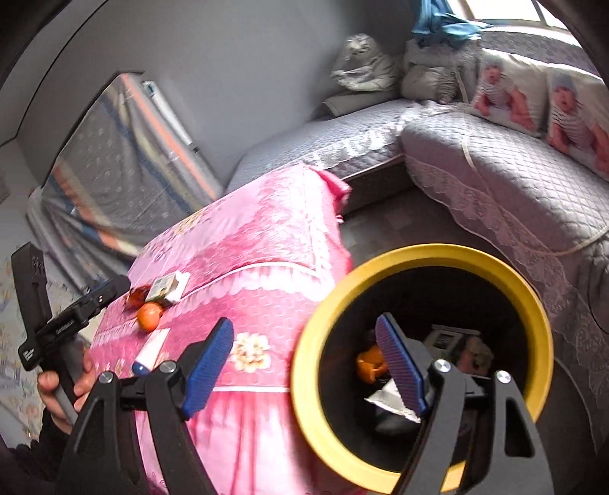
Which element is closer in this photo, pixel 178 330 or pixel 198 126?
pixel 178 330

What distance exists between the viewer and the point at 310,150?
3.432 ft

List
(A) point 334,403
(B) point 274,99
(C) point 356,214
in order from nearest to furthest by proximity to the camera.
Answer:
(A) point 334,403, (C) point 356,214, (B) point 274,99

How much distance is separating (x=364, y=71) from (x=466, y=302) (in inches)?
70.58

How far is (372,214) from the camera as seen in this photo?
1.21 metres

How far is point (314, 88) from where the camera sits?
1553 millimetres

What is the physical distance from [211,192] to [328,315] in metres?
1.54

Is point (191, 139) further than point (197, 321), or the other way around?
point (191, 139)

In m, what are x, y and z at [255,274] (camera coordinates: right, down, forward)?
(-0.069, 0.022, 0.330)

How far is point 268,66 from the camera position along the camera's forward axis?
1381 mm

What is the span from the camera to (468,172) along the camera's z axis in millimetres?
548

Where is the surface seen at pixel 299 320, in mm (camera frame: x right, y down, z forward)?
(-6, 79, 295)

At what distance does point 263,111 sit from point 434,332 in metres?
1.96

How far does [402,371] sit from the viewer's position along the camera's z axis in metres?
0.08

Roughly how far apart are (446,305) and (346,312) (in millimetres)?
141

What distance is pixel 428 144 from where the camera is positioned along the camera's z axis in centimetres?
72.3

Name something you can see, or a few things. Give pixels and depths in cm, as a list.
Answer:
- white packet (386, 396): 24.9 cm

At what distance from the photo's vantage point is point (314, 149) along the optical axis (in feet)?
3.37
